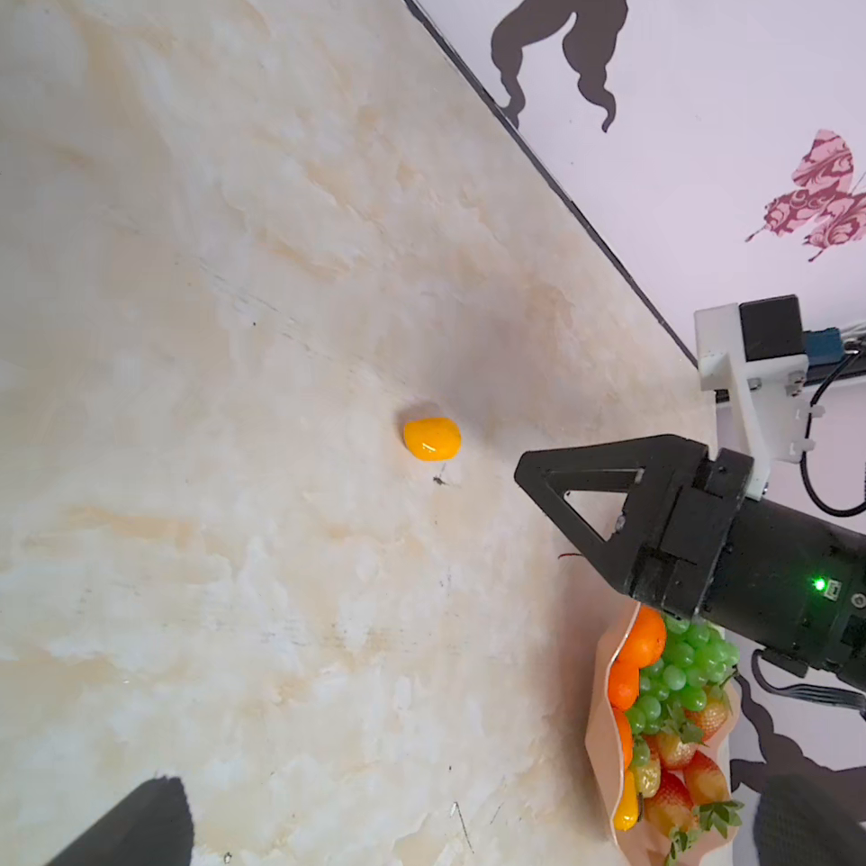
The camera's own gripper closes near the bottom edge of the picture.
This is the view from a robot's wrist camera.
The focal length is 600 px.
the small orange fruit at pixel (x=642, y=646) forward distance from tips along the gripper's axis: 0.278 m
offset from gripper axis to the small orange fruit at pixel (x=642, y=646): Right by 0.130 m; down by 0.216 m
